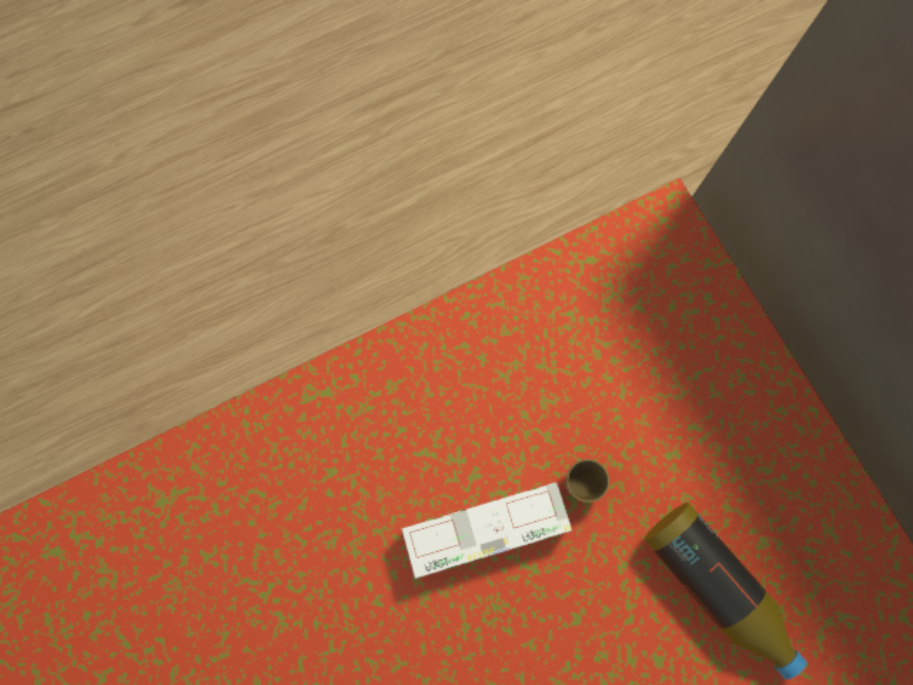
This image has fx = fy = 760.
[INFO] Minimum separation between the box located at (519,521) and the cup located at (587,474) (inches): 0.4
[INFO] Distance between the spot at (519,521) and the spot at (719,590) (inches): 8.7
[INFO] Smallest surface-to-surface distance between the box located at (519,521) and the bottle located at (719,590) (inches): 3.3
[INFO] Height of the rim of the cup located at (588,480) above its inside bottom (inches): 1.4
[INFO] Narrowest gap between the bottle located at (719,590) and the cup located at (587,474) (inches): 2.6
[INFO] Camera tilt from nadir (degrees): 14
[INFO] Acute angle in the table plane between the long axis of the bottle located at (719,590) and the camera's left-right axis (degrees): 50
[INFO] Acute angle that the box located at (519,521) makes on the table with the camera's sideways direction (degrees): 16
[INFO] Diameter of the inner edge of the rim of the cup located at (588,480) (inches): 1.7
